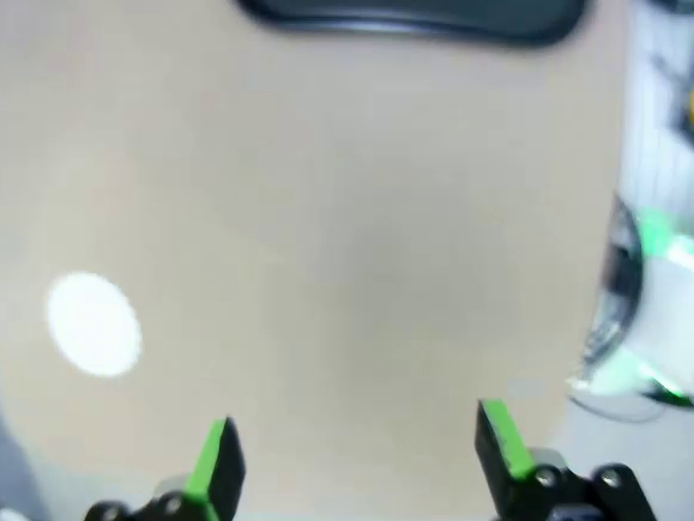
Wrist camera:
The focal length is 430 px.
Question: What is the Euclidean distance between the blurred white disc at pixel x=96, y=325 and pixel x=140, y=109? Tell me briefly.
Answer: ~7.5 inches

Question: From pixel x=145, y=346, how far is pixel x=350, y=285? Tell me briefly.
Answer: About 7.2 inches, straight-line.

Question: i need the depth for the blurred white disc at pixel x=96, y=325
Answer in a sentence.
Answer: Its depth is about 13.4 inches.

Question: Estimate the camera's range to pixel x=387, y=313. Tell me briefly.
Answer: Roughly 12.8 inches.

Question: Identify whichever of pixel x=145, y=346 and pixel x=611, y=204 lies farther from the camera. Answer in a sentence.
Answer: Pixel x=145, y=346 is deeper.

